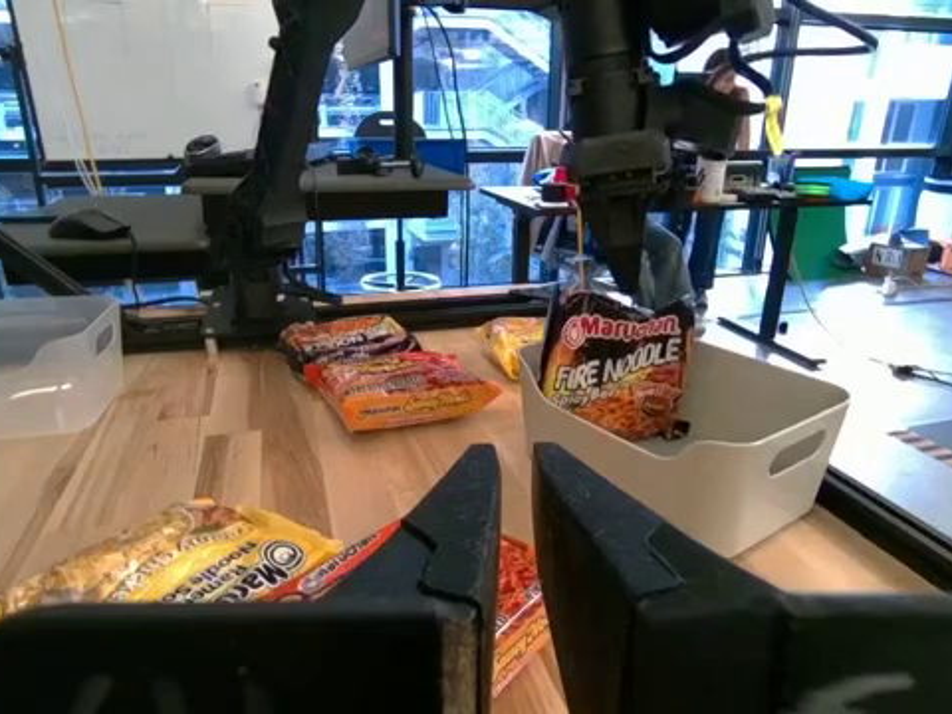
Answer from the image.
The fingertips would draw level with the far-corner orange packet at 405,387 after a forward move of 15.4 inches.
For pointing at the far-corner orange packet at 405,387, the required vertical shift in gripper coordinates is down.
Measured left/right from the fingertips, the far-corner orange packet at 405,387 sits 2.2 inches to the left.
